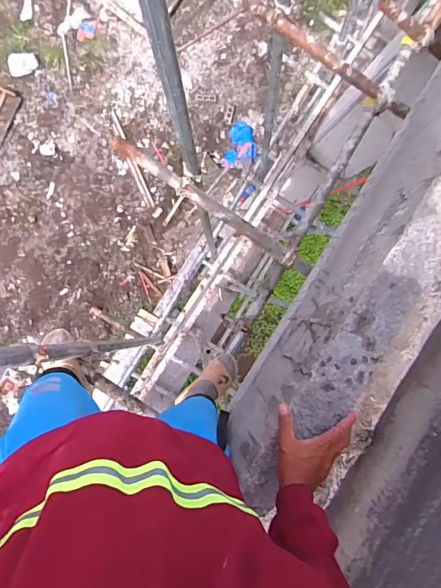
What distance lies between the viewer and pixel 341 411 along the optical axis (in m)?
0.707

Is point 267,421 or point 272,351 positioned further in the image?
point 272,351

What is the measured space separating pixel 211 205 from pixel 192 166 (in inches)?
6.44

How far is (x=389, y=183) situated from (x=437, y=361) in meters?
0.438

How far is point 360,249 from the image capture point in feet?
2.716

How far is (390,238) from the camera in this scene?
72.9cm

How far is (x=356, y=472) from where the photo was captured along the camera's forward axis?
981 millimetres

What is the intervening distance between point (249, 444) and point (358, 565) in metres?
0.343

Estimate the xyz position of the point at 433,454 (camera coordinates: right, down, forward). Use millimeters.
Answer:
(421, 317, 798)

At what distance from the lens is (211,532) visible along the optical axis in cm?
33.1

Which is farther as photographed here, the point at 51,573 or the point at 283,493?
the point at 283,493

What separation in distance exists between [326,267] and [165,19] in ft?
1.971

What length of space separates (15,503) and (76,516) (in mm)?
213

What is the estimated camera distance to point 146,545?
298 millimetres

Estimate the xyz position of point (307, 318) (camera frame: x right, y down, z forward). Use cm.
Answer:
(18.9, 5.2, 87.8)

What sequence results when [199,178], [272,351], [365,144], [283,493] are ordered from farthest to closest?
1. [365,144]
2. [199,178]
3. [272,351]
4. [283,493]

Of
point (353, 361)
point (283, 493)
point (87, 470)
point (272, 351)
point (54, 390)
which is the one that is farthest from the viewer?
point (272, 351)

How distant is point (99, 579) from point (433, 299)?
1.024 meters

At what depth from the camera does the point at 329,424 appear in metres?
0.703

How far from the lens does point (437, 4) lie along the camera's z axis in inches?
58.68

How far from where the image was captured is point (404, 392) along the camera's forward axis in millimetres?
1006

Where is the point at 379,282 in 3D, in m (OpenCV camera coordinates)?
(0.279, -0.020, 0.707)

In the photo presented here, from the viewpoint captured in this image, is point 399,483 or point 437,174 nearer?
point 437,174
